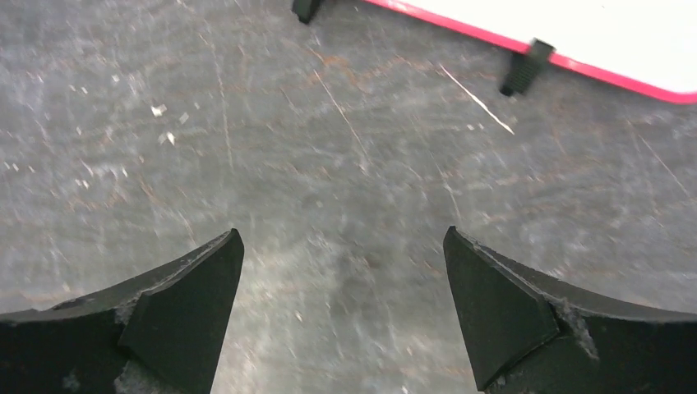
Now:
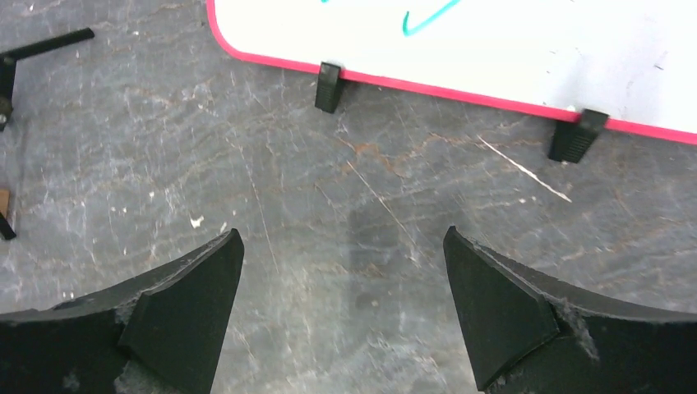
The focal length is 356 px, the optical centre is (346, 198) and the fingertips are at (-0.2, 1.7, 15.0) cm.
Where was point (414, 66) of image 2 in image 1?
out of view
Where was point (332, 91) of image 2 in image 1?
[311, 1]
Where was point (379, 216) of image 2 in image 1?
[336, 124]
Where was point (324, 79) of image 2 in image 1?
out of view
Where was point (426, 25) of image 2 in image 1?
out of view
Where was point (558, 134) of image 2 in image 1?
[511, 69]
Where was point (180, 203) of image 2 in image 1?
[144, 90]
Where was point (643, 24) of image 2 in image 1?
out of view
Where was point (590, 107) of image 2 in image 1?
[540, 38]
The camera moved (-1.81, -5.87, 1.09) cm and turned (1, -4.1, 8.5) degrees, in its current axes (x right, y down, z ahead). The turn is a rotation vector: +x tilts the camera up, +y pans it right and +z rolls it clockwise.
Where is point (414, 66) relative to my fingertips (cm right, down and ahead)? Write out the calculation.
Same point in image 1: out of view, so can't triangulate
Depth by eye ≈ 21.4 cm
Right of the camera = (x − centre x) × depth / focal length = (414 − 346) × 21.4 / 356 = 4.1 cm
Down from the camera = (y − centre y) × depth / focal length = (66 − 198) × 21.4 / 356 = -7.9 cm
From the fingertips = (right, down, depth) − fingertips = (4.1, -7.9, 21.4) − (-0.2, 1.7, 15.0) = (4.3, -9.6, 6.4) cm
If I closed now, would that point be between the fingertips? no
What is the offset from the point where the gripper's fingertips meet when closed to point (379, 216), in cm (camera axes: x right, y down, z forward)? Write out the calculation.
Same point in image 1: (336, 124)
Lens distortion: small
Without the rotation = (336, 124) rotated by (-1, 4.1, -8.5) degrees = (351, 131)
Parallax in y = 131 − 216 = -85 px
Pixels from centre = 131 − 198 = -67 px
Depth = (focal length × move down − pixels from centre × move ahead) / parallax = (356 × (-5.87) − (-67) × 1.09) / (-85) = (-2089.72 − (-73.03)) / (-85) = -2016.69 / (-85) = 23.7 cm
Right of the camera = (x − centre x) × depth / focal length = (379 − 346) × 23.7 / 356 = 2.2 cm
Down from the camera = (y − centre y) × depth / focal length = (216 − 198) × 23.7 / 356 = 1.2 cm
From the fingertips = (right, down, depth) − fingertips = (2.2, 1.2, 23.7) − (-0.2, 1.7, 15.0) = (2.4, -0.5, 8.7) cm
If I closed now, would that point be between the fingertips? no
